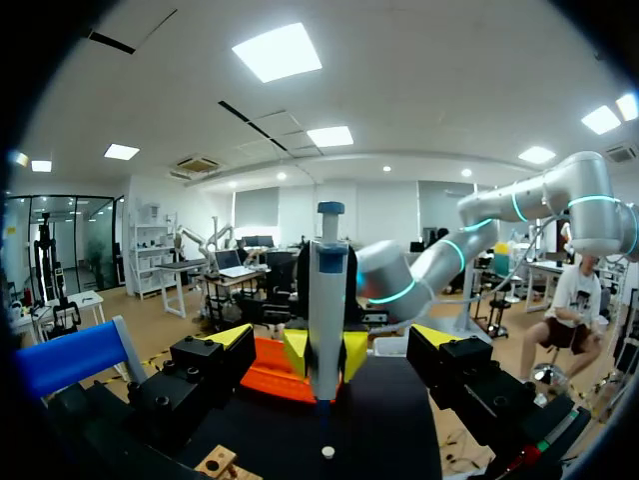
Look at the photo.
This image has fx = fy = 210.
Which is more close to camera, the surface at <186, 98> or the surface at <438, 201>?
[A] the surface at <438, 201> [B] the surface at <186, 98>

B

Please identify which of the surface at <201, 255> and the surface at <410, 110> is nearest the camera.
[A] the surface at <410, 110> [B] the surface at <201, 255>

A

Does the camera see the surface at <161, 236> at a greater distance than the surface at <378, 295>?
[A] No [B] Yes

B

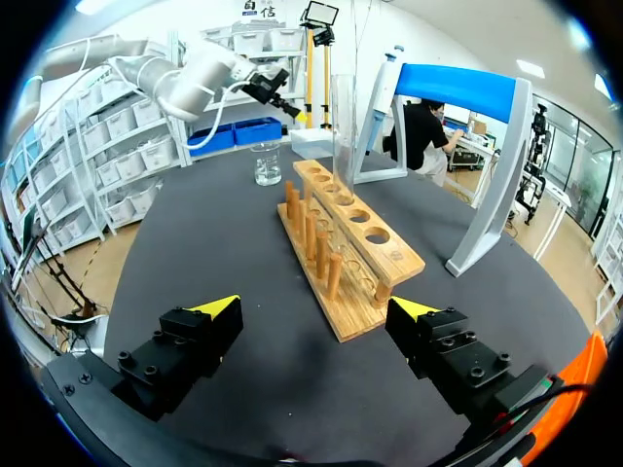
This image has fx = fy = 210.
Which is more close to camera, the surface at <243, 105> or the surface at <440, 238>?
[A] the surface at <243, 105> [B] the surface at <440, 238>

B

Please identify which of the surface at <370, 223> and the surface at <307, 261> is nearest the camera.
[A] the surface at <307, 261> [B] the surface at <370, 223>

B

Does the camera see the surface at <292, 68> at a greater distance than the surface at <426, 226>?
[A] Yes [B] No

A

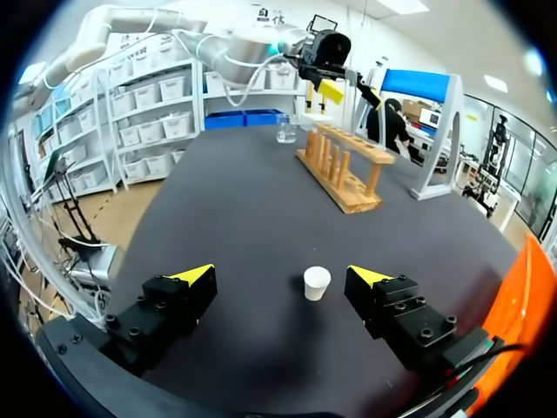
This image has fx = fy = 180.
Which is more close to camera, the surface at <202, 183> or the surface at <254, 131>?
[A] the surface at <254, 131> [B] the surface at <202, 183>

B

Please identify which of the surface at <181, 62> and the surface at <217, 64> is nearest the camera.
[A] the surface at <217, 64> [B] the surface at <181, 62>

A

Does the camera see the surface at <315, 237> at a greater distance than the surface at <381, 273>?
[A] Yes [B] No

A

